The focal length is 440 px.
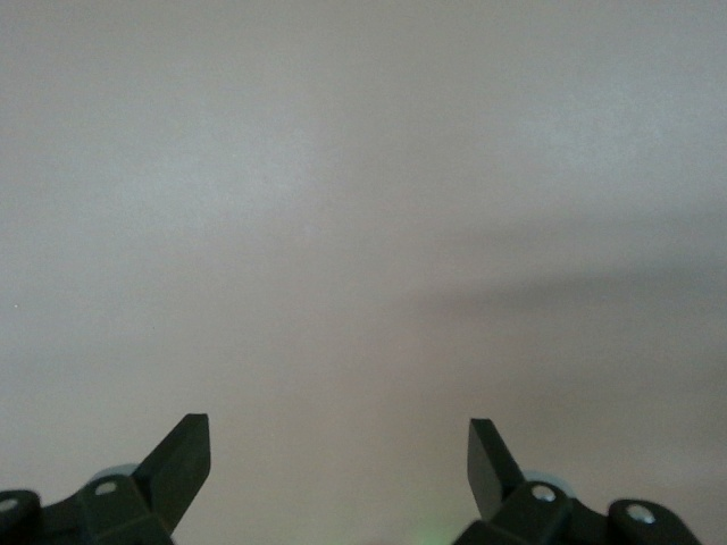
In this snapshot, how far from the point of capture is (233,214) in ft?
1.966

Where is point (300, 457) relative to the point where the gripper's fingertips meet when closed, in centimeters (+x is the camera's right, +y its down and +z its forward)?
(-9.0, 20.7, 49.4)

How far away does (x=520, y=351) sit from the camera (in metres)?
0.628

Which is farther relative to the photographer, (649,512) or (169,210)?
(169,210)

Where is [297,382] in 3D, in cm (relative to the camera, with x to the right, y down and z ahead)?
(-10.2, 15.2, 63.9)

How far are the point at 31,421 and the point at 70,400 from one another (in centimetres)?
7.2

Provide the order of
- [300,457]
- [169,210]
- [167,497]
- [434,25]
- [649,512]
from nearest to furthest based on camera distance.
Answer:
1. [649,512]
2. [167,497]
3. [434,25]
4. [169,210]
5. [300,457]

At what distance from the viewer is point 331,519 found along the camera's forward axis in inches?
26.58

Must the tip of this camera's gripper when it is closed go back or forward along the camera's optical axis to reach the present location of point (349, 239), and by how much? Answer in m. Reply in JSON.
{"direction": "forward", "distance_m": 0.440}

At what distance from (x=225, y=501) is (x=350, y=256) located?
1.399ft

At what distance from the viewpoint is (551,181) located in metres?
0.589

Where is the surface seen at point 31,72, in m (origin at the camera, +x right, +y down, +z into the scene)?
(-0.437, -0.267, 0.569)

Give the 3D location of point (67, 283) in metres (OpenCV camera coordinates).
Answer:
(-0.423, 0.008, 0.616)

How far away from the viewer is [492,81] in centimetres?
56.9

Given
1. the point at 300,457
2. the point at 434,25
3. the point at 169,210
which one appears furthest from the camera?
the point at 300,457

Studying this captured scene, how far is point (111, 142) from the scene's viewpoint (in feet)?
1.916

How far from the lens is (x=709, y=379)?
0.631 metres

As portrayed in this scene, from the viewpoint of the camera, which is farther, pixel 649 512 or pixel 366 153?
pixel 366 153

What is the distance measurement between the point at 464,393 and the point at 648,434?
0.282 m

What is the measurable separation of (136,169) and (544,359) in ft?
2.049

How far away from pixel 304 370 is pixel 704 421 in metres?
0.590

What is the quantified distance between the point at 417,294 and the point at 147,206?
39.1 centimetres

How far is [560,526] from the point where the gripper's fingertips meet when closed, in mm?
87

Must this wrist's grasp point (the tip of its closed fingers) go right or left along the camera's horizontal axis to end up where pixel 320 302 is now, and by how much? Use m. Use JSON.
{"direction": "left", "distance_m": 0.054}

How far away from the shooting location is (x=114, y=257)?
610mm

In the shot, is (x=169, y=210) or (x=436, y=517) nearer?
(x=169, y=210)

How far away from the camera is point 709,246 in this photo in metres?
0.601
